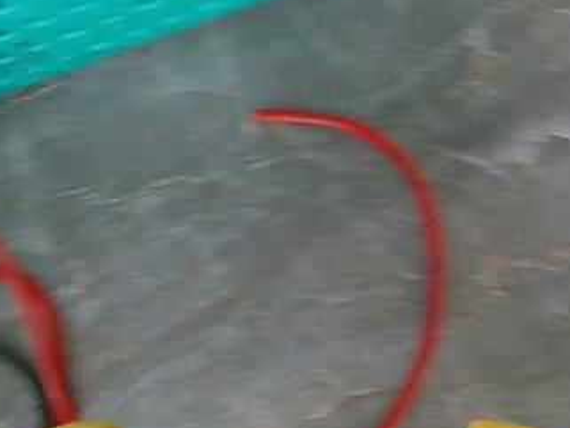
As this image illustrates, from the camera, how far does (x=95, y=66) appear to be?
8.05 inches

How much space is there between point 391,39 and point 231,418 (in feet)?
0.341

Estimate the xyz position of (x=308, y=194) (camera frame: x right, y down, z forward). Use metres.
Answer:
(0.006, -0.005, 0.177)

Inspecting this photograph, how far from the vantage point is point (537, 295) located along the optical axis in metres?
0.157

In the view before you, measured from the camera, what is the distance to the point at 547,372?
0.153 m

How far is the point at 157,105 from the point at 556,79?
106mm

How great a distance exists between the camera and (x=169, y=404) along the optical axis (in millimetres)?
179

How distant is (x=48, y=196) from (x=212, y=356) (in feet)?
0.226

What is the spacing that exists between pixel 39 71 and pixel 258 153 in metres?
0.066

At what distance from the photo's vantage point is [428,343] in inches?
6.36

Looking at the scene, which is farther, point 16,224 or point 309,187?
point 16,224

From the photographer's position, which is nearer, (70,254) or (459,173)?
(459,173)

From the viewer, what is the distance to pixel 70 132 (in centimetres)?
20.3

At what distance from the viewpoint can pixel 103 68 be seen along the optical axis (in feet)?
0.667

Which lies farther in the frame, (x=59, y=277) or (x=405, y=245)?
(x=59, y=277)

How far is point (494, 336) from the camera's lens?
0.158 meters

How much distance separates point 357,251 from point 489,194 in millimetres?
34

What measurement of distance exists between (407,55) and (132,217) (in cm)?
8.6

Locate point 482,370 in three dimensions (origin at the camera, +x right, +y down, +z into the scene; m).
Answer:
(0.045, 0.035, 0.157)

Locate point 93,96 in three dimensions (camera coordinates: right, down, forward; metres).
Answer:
(-0.056, -0.034, 0.203)

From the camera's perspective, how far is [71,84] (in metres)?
0.206
